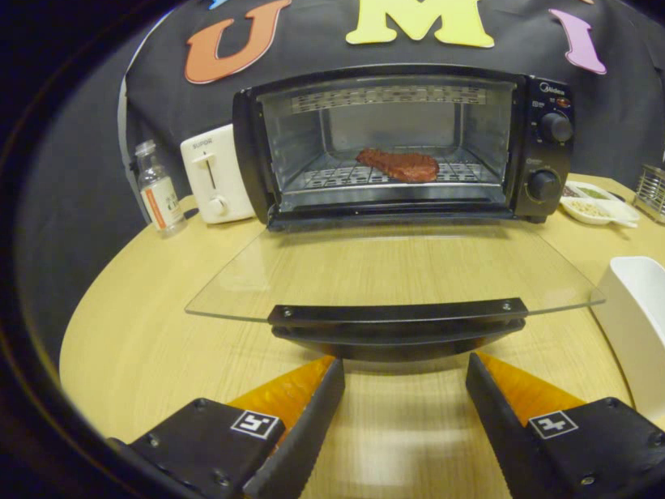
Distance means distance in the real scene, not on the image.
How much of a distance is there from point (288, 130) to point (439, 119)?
25.0 cm

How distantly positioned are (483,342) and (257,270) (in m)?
0.213

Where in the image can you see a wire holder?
[659,192]

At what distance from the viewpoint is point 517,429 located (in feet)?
0.164

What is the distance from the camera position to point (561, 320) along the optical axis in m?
0.128

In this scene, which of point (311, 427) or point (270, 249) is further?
point (270, 249)

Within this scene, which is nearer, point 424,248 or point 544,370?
point 544,370

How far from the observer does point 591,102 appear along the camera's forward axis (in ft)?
1.017

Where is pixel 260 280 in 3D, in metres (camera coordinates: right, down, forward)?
(-0.070, 0.032, 0.240)

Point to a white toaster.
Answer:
(215, 174)

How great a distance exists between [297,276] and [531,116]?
0.278 metres

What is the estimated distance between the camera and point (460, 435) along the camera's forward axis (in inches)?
3.52

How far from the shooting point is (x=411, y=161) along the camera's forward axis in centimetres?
26.3

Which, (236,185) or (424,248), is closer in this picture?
(424,248)

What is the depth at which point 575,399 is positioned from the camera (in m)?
0.051

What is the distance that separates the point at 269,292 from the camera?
22.3 centimetres

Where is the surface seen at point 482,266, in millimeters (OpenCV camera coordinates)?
(129, 17, 199)

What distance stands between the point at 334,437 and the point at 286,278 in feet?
0.521

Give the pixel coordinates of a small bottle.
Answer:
[157,189]

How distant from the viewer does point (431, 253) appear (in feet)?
0.750

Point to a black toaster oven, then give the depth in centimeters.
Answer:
(541,135), 16.3 centimeters
